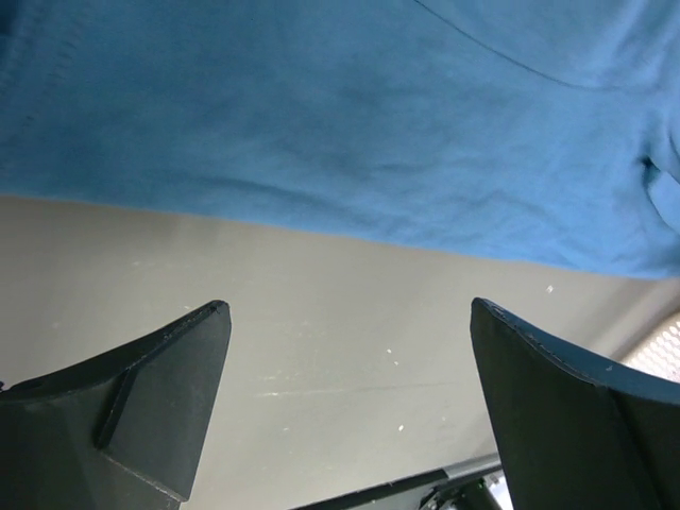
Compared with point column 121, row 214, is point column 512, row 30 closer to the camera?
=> no
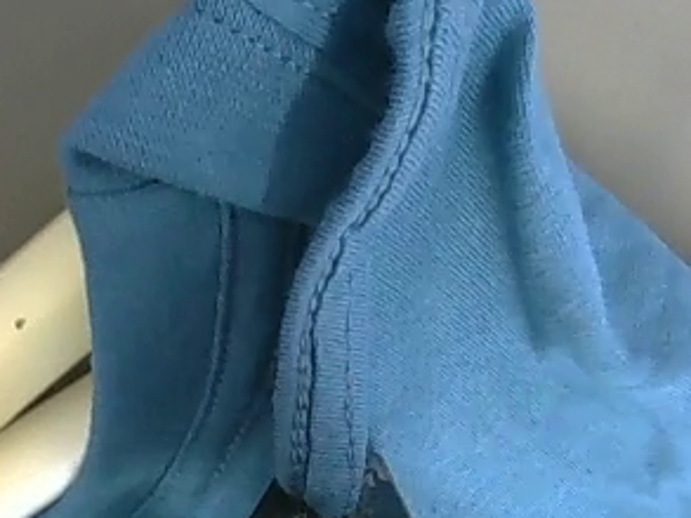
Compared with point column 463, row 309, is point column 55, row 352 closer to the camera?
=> yes
